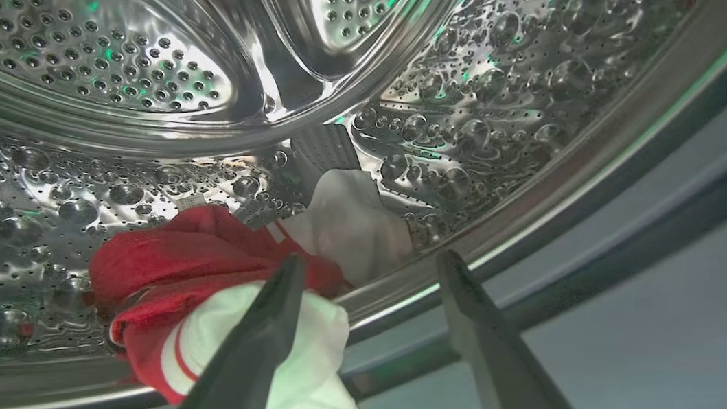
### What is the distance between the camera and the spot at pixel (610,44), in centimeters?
It's about 21.9 cm away.

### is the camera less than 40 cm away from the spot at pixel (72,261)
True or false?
true

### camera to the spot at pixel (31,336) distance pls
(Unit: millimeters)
About 213 mm from the camera.

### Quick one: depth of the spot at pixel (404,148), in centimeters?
Roughly 31.0 cm.

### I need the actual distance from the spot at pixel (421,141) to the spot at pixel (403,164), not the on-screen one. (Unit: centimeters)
Roughly 2.5 cm in a straight line.

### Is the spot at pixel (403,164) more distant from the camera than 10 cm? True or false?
true

